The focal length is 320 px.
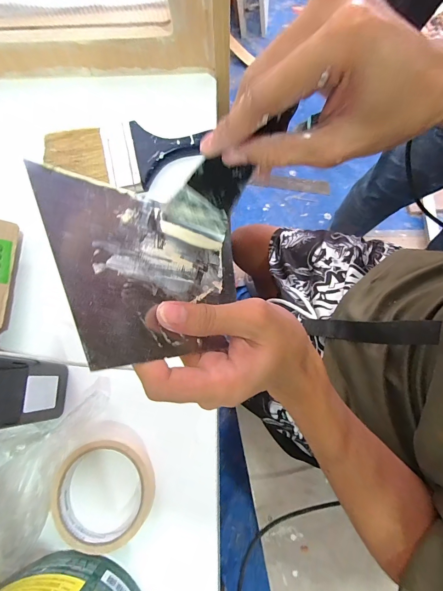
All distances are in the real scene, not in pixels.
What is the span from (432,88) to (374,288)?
29.5 centimetres

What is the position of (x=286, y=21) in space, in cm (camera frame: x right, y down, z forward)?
(31.8, -134.2, 155.8)

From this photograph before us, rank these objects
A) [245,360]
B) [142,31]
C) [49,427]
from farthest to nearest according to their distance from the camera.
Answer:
[142,31], [49,427], [245,360]

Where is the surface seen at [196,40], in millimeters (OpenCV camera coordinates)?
(-31, -324, 404)

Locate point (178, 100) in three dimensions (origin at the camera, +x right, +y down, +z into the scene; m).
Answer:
(-0.061, -0.276, 0.450)

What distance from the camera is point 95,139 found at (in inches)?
15.67

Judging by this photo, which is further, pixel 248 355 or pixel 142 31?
pixel 142 31

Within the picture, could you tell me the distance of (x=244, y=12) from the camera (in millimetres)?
1476

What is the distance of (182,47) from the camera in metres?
0.411

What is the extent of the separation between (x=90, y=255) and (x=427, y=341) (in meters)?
0.303

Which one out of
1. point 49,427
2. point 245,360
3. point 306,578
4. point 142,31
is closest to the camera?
point 245,360

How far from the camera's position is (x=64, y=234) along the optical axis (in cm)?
14.8

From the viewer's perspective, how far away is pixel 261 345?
7.53 inches

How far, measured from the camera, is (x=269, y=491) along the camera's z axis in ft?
1.572

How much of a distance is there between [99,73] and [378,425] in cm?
57.8

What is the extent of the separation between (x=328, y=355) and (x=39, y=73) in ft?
1.827

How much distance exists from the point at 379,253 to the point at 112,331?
1.450 feet

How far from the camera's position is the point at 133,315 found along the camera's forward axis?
0.164 m

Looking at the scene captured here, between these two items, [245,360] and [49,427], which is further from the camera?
[49,427]

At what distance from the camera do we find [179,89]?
44.5 centimetres

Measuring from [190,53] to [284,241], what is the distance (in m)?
0.318

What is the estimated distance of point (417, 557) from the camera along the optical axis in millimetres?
251

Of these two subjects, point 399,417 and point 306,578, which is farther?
point 306,578
